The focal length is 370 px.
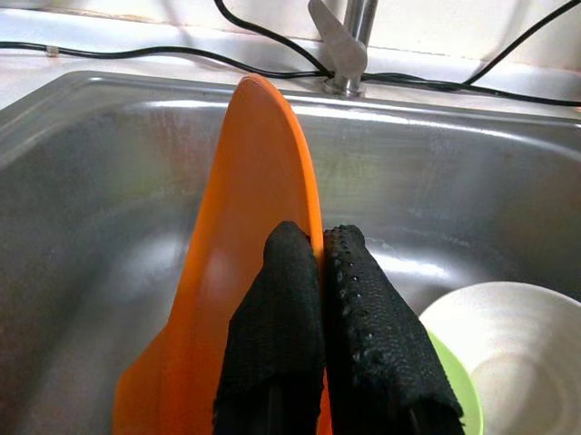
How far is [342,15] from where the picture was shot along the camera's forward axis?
36.6 centimetres

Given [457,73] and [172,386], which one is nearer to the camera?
[172,386]

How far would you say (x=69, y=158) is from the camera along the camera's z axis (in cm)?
25.1

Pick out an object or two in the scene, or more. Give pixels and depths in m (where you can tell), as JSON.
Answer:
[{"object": "orange plate", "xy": [244, 263]}, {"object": "white bowl", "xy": [509, 363], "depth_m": 0.311}]

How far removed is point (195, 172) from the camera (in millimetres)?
331

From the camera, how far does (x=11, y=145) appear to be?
0.725 ft

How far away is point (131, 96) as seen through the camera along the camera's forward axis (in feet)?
0.98

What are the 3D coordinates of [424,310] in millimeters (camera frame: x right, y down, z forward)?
(138, 101, 368)

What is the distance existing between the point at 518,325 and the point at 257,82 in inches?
12.25

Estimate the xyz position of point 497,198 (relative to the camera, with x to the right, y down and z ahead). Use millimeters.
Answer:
(209, -14, 360)

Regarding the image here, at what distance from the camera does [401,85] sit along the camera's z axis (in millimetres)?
400

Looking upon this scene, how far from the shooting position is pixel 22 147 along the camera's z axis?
22.4 cm

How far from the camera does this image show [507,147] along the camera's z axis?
0.34 metres

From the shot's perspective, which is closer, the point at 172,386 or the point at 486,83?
the point at 172,386

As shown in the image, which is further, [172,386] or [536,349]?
[536,349]

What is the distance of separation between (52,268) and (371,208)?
29.1cm

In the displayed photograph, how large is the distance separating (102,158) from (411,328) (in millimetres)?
275

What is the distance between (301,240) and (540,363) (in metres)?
0.33
